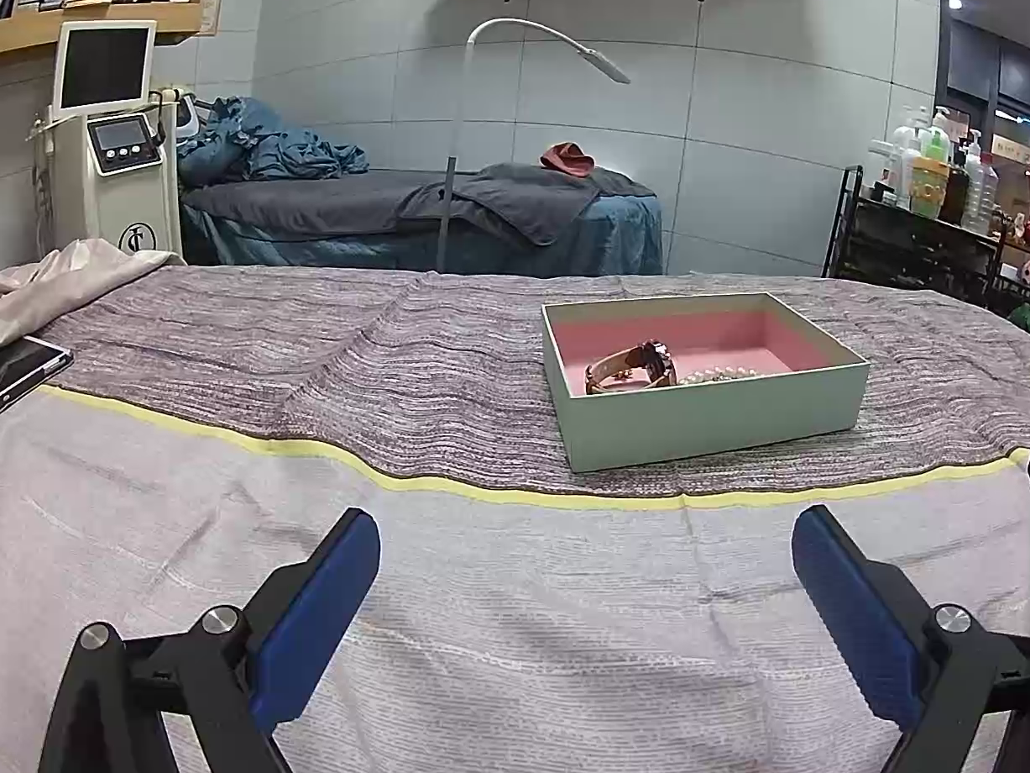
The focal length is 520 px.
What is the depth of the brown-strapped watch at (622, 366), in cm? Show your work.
True span ≈ 6.3 cm
Opposite edges: (585, 370), (672, 362)
Apparent span = √((672 - 585)² + (370 - 362)²) = 87 px
Distance = focal length × true span / apparent span = 520 × 6.3 / 87 = 37.7 cm
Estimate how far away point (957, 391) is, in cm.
35.8
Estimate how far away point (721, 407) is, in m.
0.284
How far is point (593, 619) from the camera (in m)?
0.180
